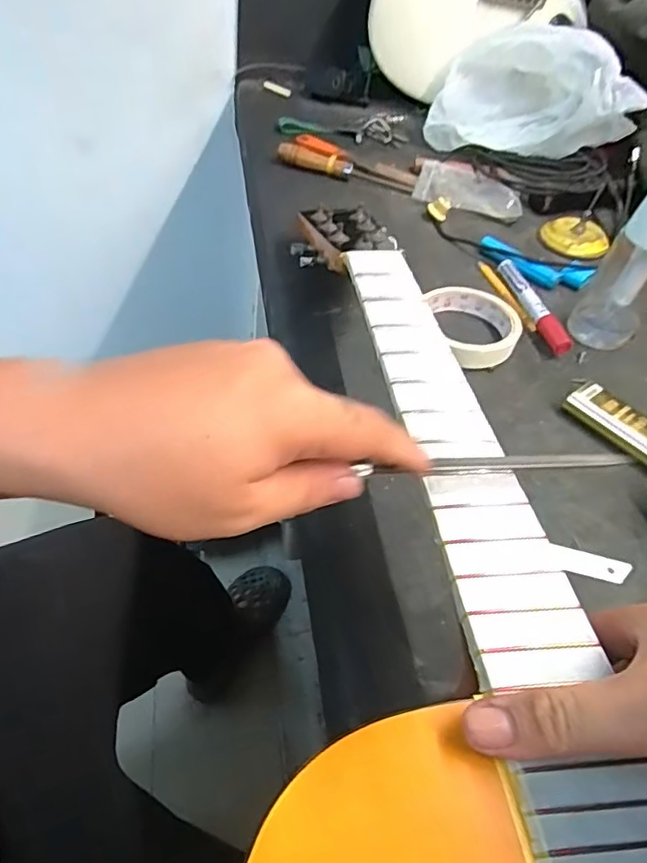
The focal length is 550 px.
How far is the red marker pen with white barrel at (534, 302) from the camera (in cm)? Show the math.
Edges: (502, 260), (566, 353)
Physical size ≈ 10.7 cm
Apparent size = √((566 − 502)² + (353 − 260)²) = 113 px
Depth = focal length × physical size ÷ apparent size = 550 × 10.7 ÷ 113 = 52.1 cm
